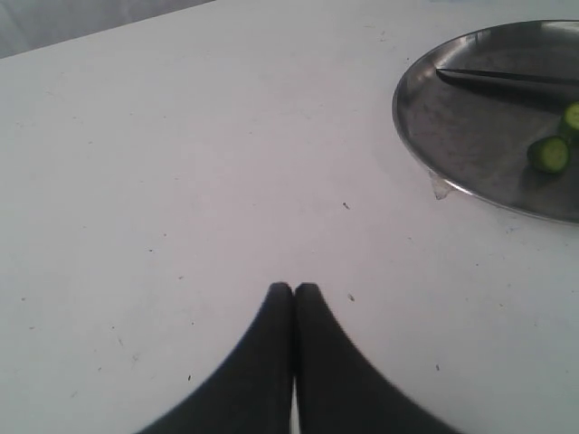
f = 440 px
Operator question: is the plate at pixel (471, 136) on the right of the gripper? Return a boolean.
True
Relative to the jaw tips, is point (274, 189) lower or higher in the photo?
Higher
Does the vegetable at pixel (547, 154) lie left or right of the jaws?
Right
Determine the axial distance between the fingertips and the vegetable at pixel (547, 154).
17.0 centimeters
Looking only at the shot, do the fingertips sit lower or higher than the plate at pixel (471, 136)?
Lower
